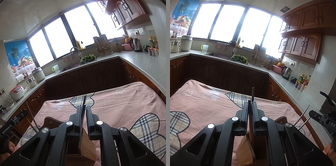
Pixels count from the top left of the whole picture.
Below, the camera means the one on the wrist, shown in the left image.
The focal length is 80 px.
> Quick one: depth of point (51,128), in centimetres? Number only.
16.9
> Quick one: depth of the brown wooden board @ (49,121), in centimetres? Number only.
16.2
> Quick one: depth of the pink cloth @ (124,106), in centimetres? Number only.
32.4
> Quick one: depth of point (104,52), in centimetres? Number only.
143.3
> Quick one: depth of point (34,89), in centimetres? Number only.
118.1
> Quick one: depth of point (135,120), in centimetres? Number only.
22.9
